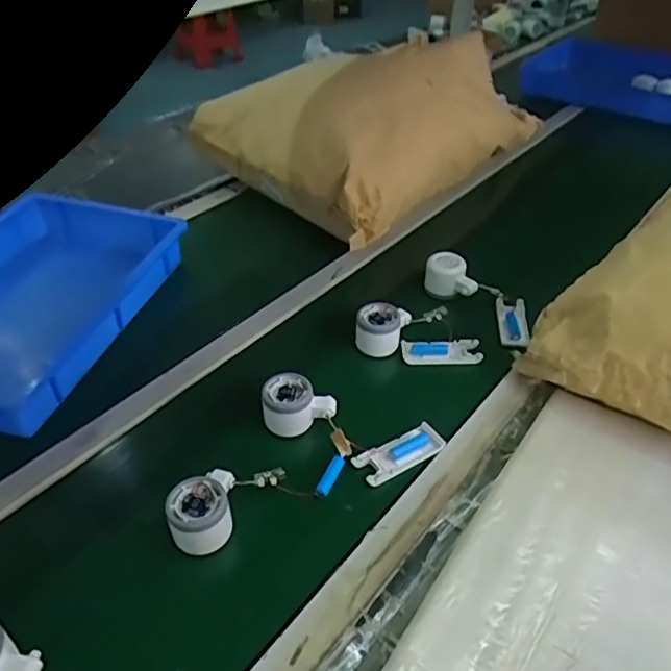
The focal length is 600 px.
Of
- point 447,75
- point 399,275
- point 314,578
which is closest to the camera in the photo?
point 314,578

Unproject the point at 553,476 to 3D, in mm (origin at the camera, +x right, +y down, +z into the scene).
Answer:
(231, 149, 635)

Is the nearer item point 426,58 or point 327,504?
point 327,504

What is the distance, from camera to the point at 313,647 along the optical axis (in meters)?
0.517

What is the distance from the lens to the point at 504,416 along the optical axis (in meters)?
0.694

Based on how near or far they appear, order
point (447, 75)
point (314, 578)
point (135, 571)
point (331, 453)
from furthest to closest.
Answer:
point (447, 75), point (135, 571), point (331, 453), point (314, 578)

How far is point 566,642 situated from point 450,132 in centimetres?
90.1

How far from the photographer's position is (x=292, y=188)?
1.025 m

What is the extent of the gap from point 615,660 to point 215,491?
38.3 cm

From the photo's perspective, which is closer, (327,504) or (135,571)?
(327,504)

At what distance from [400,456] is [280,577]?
18.1cm

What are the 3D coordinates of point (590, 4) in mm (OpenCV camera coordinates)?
(947, -1230, 2234)

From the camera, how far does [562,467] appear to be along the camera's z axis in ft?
2.107

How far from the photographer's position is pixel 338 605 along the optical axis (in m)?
0.546

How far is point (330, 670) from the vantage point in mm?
501

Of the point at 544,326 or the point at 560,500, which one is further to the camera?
the point at 544,326

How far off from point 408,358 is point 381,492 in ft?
0.721

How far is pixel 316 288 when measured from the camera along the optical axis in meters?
0.949

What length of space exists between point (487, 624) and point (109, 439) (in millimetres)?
482

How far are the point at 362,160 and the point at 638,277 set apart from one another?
0.469 m

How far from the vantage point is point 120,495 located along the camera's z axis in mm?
816

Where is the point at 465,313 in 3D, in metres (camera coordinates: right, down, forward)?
(0.188, -0.032, 0.870)

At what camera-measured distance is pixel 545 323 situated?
729mm
